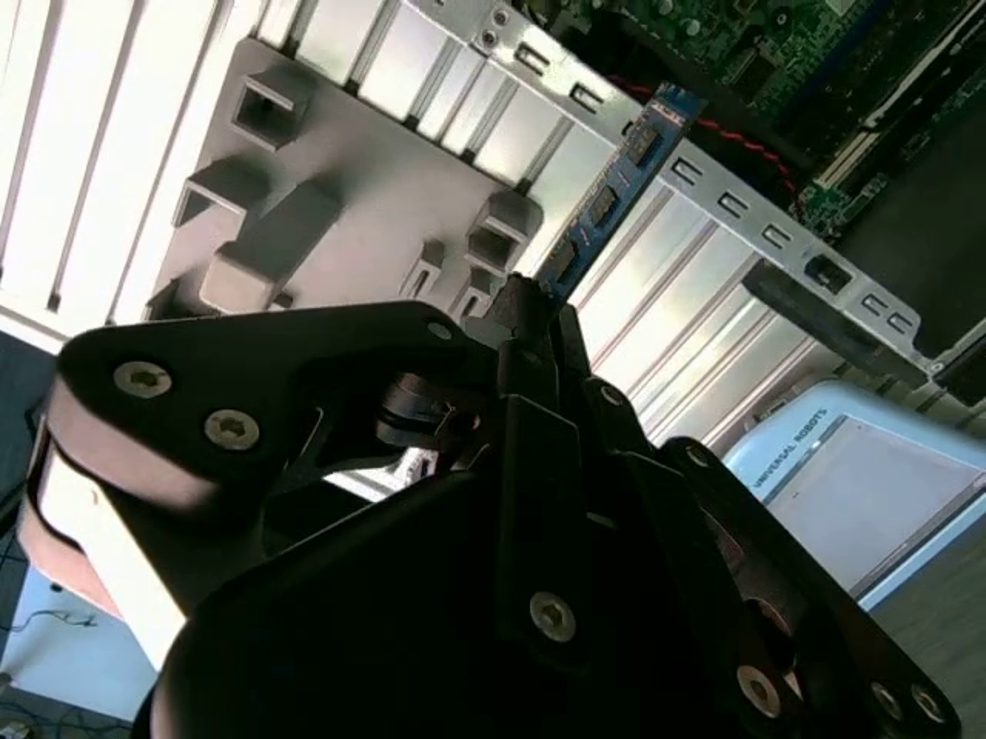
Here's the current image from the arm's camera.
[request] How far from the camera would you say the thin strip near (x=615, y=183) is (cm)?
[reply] 15.1 centimetres.
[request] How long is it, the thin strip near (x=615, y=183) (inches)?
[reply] 2.2 inches or so.
